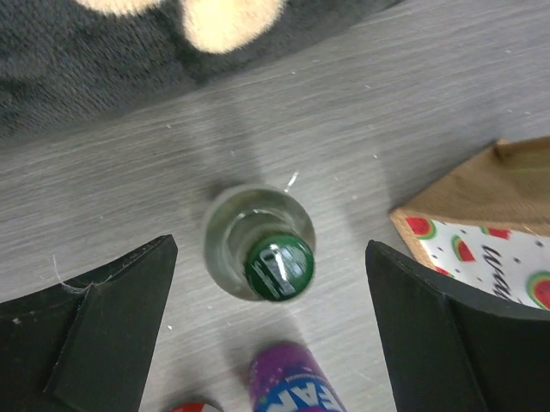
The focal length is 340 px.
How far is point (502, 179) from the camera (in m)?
0.288
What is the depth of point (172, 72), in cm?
14.8
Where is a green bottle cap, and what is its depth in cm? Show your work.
Location: (279, 265)
Endpoints: (245, 267), (314, 267)
Size in the image = 314 − 245 = 69 px
Physical size ≈ 2.6 cm
Distance = focal length × physical size / size in the image = 340 × 2.6 / 69 = 12.8 cm
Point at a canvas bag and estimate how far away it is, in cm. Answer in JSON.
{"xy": [476, 227], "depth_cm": 23.4}
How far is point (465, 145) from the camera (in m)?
0.324
